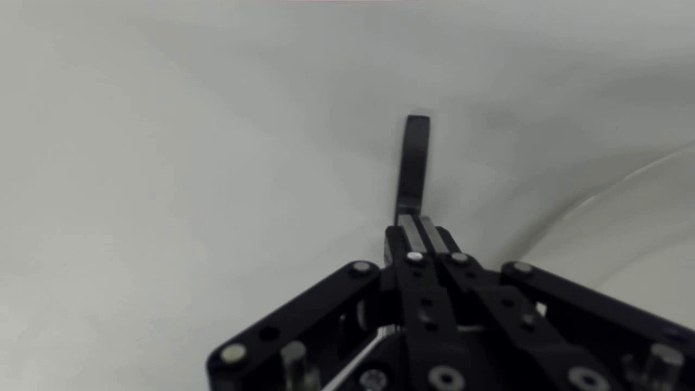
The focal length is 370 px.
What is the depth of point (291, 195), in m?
0.18
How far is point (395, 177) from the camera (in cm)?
17.1
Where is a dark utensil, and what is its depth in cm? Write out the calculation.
Location: (414, 158)
Edges: (408, 213), (418, 115)
Span in pixels = sqrt((418 - 408)**2 + (213 - 115)**2) = 99 px
Real span ~ 4.4 cm
Depth = focal length * real span / span in pixels = 370 * 4.4 / 99 = 16.4 cm
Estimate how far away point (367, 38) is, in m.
0.16
